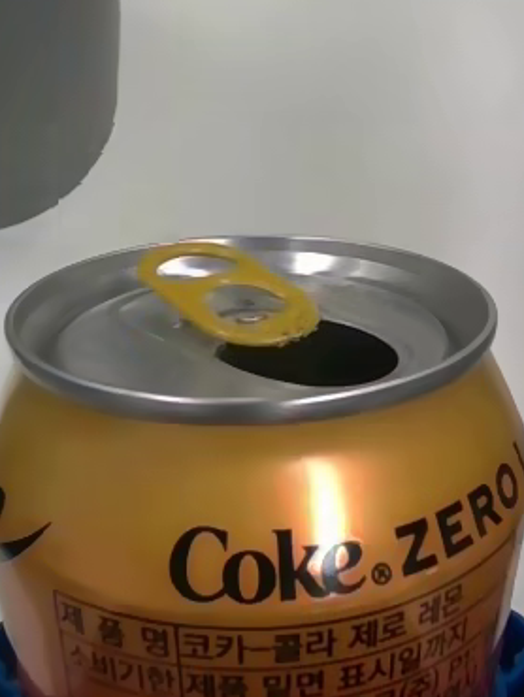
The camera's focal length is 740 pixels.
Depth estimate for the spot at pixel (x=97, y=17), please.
27.5 centimeters
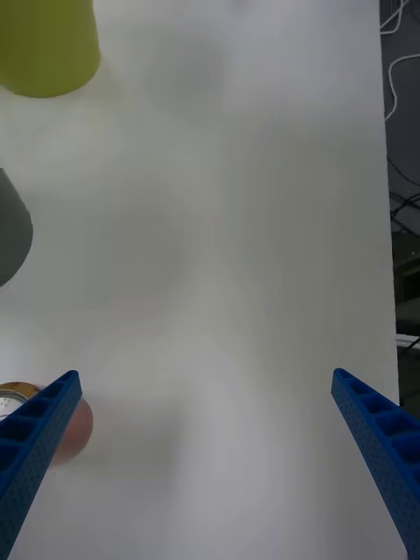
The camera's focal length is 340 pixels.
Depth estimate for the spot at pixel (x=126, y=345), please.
36.7 centimeters
